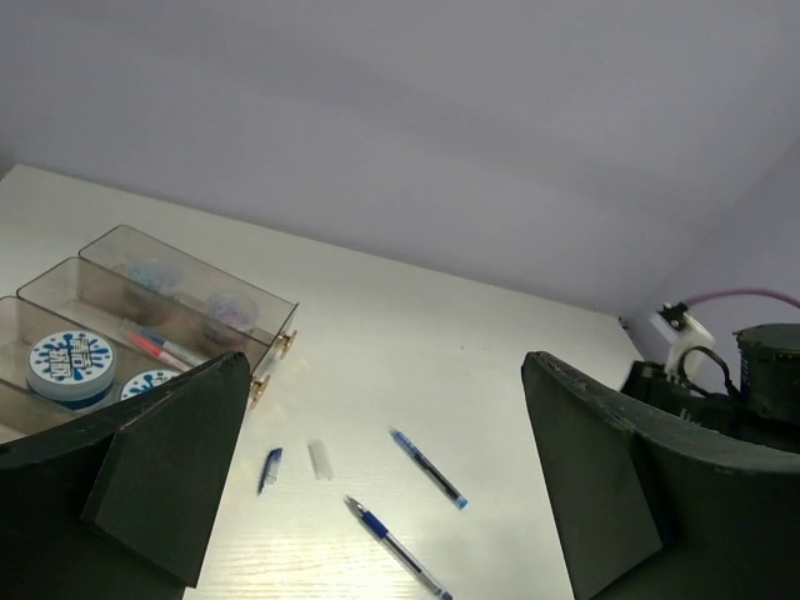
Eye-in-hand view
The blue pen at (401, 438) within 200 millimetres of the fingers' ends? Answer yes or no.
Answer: no
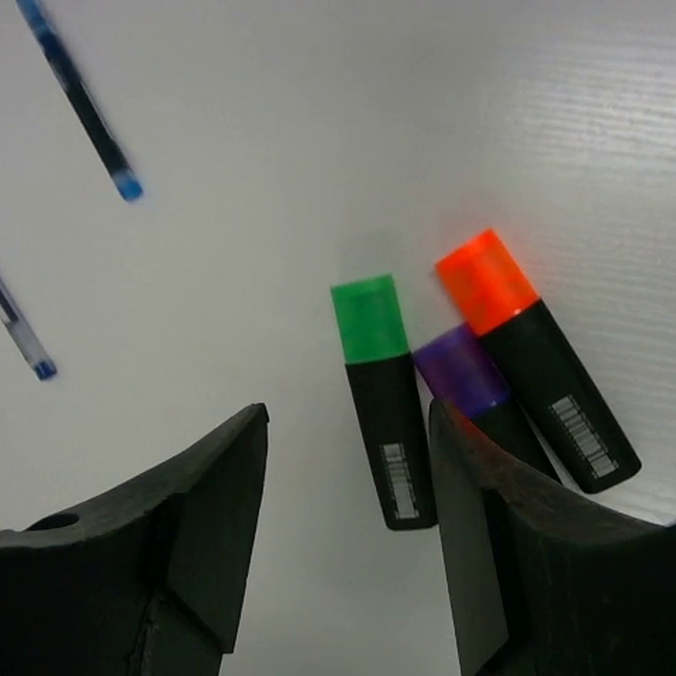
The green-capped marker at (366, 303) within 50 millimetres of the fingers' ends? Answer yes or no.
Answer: no
